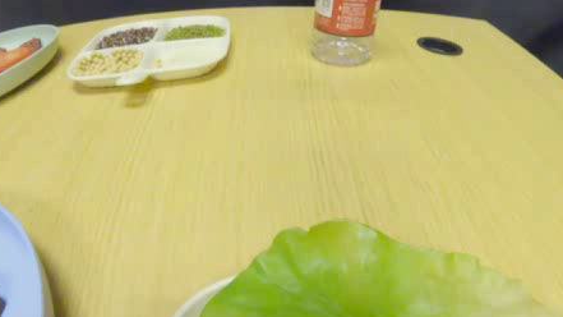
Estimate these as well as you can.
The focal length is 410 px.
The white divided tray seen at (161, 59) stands two centimetres high.
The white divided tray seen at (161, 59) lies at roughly thirty-six centimetres from the camera.
